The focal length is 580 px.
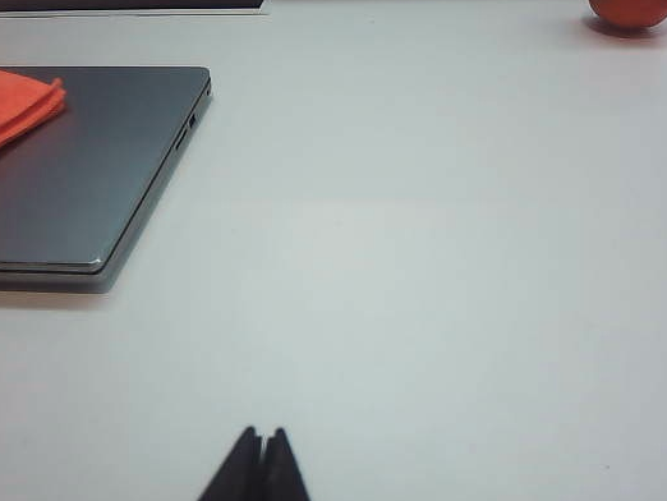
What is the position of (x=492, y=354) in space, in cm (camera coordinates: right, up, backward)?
(6.8, -4.5, -25.4)

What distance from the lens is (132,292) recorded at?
28.8cm

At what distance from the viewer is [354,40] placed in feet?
1.738

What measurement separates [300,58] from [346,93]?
83 millimetres

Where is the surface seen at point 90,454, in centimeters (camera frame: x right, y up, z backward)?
(-9.2, -7.7, -22.3)

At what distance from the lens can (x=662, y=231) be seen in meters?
0.312

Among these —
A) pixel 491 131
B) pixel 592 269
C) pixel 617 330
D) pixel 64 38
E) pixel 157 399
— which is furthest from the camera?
pixel 64 38

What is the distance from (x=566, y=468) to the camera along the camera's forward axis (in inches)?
8.46

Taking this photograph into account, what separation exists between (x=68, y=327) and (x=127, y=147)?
130 millimetres

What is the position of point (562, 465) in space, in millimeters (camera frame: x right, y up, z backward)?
(83, -77, -216)

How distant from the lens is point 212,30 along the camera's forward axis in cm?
56.4

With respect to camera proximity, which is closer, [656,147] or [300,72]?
[656,147]

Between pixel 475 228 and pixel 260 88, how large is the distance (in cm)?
22.9

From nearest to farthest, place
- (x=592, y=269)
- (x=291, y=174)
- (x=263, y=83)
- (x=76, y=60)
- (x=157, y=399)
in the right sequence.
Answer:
(x=157, y=399)
(x=592, y=269)
(x=291, y=174)
(x=263, y=83)
(x=76, y=60)

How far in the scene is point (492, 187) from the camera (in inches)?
13.66

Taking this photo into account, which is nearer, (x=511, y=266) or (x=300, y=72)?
(x=511, y=266)

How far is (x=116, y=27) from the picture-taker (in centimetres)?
58.1

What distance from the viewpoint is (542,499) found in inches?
8.15

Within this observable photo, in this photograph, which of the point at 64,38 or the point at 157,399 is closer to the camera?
the point at 157,399

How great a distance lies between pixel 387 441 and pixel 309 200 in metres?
0.161

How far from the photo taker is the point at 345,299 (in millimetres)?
280

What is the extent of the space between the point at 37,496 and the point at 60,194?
0.167m

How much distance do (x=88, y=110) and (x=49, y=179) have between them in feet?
0.278
